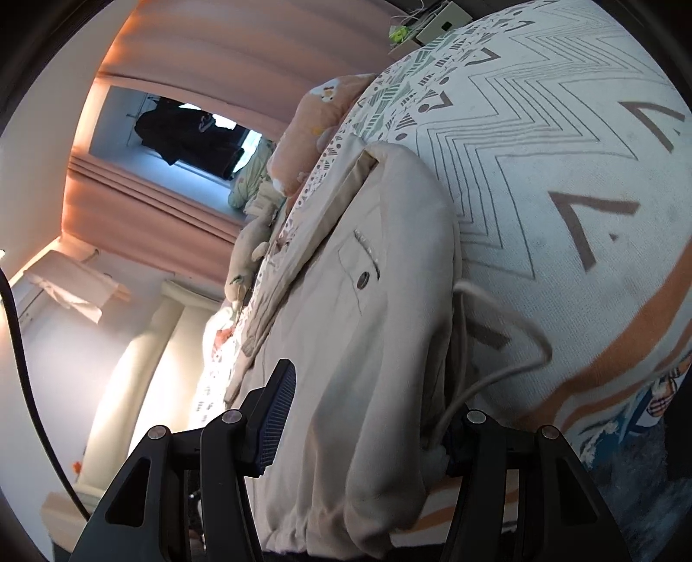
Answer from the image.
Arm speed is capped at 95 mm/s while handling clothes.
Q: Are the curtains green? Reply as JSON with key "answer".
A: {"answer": "no"}
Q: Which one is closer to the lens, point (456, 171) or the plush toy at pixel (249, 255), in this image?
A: Point (456, 171).
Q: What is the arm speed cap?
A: 95 mm/s
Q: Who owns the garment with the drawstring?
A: Can't tell from the photo
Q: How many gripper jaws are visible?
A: Two
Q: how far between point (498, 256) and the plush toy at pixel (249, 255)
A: Around 1.481 meters.
